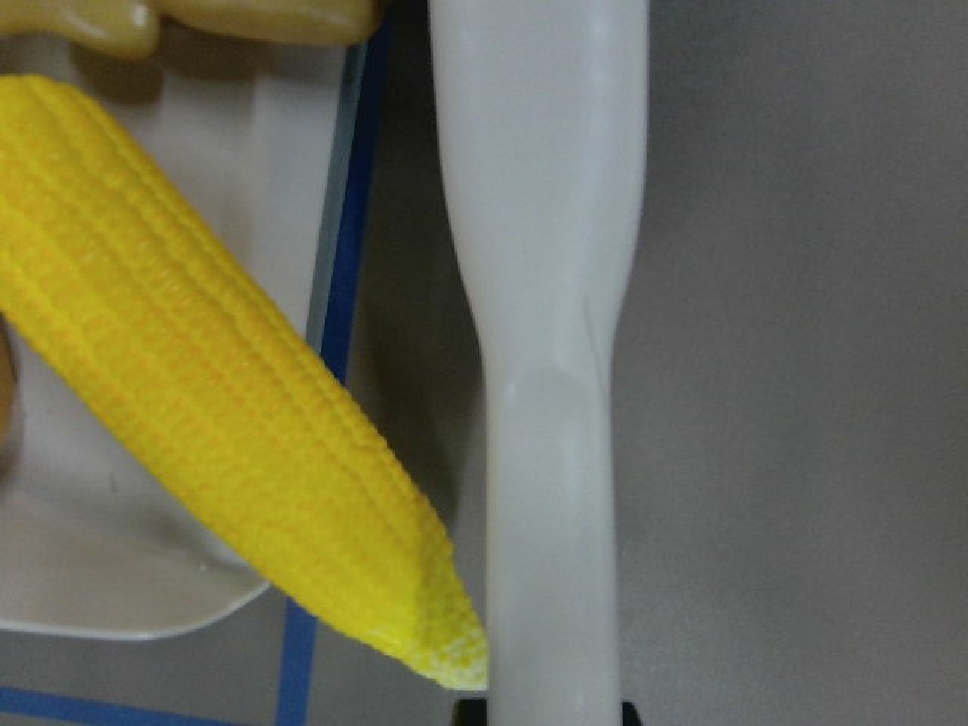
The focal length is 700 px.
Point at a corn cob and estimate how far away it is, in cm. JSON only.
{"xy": [214, 394], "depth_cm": 15.5}
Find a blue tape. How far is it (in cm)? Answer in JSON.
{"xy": [295, 667], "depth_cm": 23.2}
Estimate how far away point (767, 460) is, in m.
0.21
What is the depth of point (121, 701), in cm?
23.7
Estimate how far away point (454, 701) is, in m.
0.23
